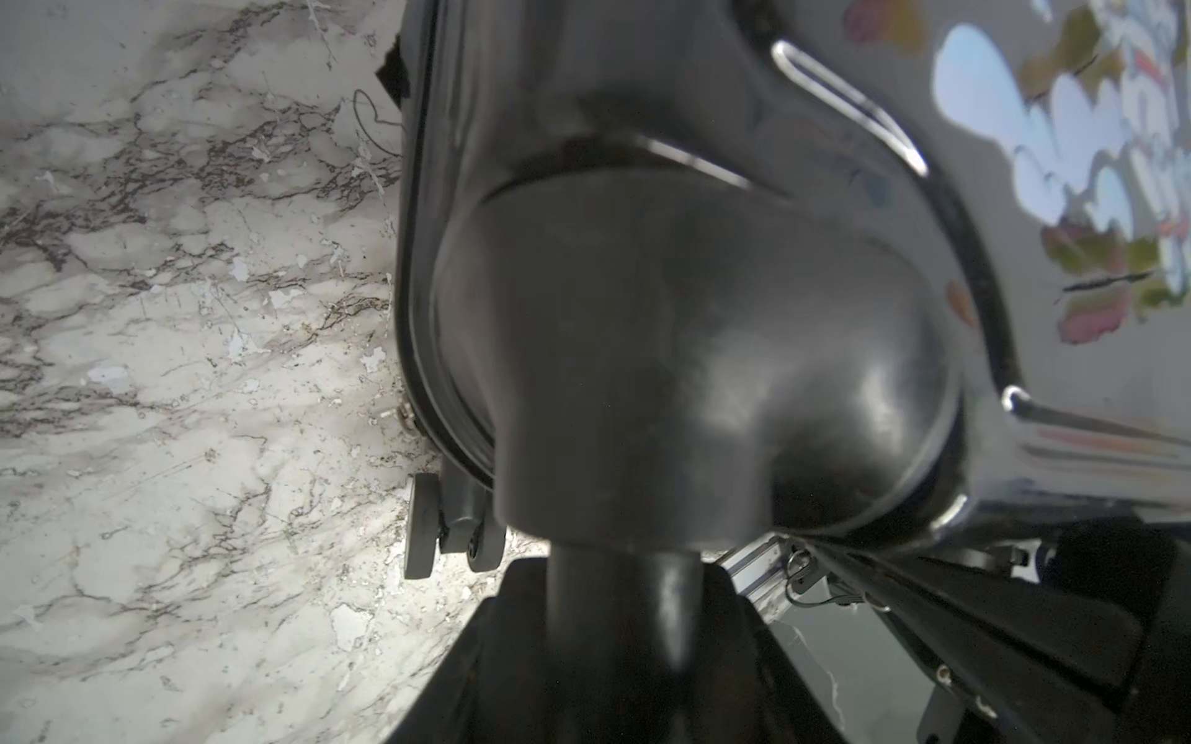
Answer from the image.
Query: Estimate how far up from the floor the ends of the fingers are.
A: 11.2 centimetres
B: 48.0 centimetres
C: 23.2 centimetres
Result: C
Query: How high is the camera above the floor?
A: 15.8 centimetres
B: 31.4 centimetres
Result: B
